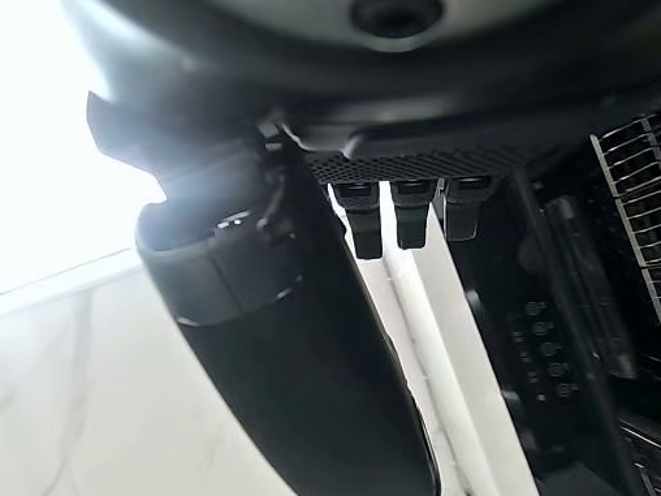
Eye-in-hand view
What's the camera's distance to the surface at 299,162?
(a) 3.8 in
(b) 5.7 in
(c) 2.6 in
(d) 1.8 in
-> (c) 2.6 in
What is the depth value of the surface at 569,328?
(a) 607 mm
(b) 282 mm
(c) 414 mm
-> (c) 414 mm
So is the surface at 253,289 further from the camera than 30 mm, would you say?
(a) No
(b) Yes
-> (b) Yes
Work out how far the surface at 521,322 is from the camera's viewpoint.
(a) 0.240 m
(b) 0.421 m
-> (b) 0.421 m
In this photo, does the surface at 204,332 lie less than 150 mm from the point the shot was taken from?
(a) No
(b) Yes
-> (b) Yes
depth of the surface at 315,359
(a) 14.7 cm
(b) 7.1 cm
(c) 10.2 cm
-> (b) 7.1 cm
